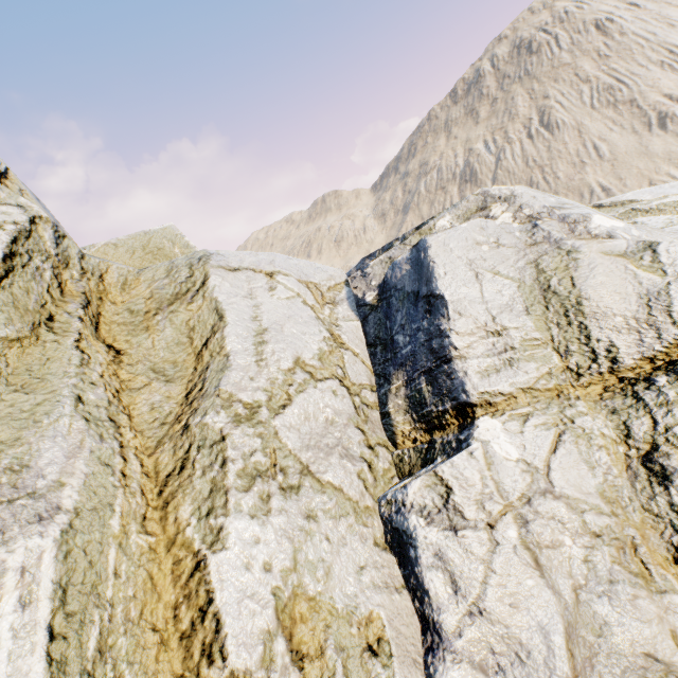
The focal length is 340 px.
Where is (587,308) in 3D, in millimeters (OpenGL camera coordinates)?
(3206, 390, -4375)

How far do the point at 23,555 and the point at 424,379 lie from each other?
4.29 m

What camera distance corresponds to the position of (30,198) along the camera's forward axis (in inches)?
227

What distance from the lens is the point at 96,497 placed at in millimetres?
2803

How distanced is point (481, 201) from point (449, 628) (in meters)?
6.56

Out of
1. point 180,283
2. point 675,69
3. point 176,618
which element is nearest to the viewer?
point 176,618

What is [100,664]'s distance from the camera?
2.18 meters

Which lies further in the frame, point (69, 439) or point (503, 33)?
point (503, 33)

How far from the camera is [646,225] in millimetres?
15914

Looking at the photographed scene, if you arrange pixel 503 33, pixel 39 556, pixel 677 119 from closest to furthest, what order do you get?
pixel 39 556 < pixel 677 119 < pixel 503 33

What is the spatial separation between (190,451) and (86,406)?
114cm

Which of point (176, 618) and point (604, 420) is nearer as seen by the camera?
point (176, 618)

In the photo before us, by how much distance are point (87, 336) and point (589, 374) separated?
6.33 metres

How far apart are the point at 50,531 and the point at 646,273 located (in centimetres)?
651

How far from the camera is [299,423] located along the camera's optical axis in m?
4.39

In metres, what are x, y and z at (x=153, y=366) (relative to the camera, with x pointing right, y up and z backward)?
(-2.58, -0.37, -4.70)

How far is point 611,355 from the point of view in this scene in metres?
3.98

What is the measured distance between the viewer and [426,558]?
3.38 metres

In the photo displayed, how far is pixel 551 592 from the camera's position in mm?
2949

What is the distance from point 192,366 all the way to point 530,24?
103457 mm

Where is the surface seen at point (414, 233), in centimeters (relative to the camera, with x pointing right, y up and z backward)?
(163, 227, -731)

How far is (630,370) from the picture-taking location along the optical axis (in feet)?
12.9

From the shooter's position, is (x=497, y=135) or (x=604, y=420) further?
(x=497, y=135)
